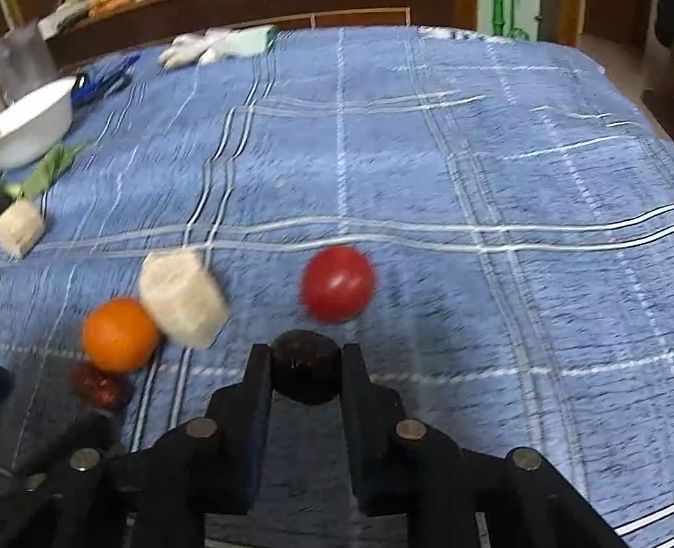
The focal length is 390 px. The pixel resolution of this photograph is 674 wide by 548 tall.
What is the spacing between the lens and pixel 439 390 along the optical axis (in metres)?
0.130

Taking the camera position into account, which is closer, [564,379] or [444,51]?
[564,379]

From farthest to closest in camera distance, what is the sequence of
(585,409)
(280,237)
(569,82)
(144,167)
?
(569,82), (144,167), (280,237), (585,409)

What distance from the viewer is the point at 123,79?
0.393 metres

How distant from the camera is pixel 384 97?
0.905ft

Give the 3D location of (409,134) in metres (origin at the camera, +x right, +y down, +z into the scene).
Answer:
(0.049, -0.091, 0.240)

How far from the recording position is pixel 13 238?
0.182 meters

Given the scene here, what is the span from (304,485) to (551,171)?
21.4 cm

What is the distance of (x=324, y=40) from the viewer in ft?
1.211

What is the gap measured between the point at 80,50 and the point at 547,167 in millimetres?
986

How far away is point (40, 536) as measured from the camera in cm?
3.9

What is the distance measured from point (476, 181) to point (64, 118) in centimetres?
37.5

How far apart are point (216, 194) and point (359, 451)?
0.587ft

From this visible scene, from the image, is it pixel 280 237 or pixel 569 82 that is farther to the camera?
pixel 569 82

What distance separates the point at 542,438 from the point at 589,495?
0.099ft

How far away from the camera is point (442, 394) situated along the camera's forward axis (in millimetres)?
129

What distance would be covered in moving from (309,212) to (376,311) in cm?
6.9

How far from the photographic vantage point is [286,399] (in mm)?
133

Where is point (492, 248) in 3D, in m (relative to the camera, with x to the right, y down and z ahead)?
(0.074, -0.012, 0.172)

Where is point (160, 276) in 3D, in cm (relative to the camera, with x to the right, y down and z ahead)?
(-6.8, 0.1, 13.8)

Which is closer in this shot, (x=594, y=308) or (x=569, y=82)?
(x=594, y=308)

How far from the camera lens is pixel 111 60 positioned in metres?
0.452

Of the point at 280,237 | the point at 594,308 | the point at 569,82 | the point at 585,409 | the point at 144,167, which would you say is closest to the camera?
the point at 585,409
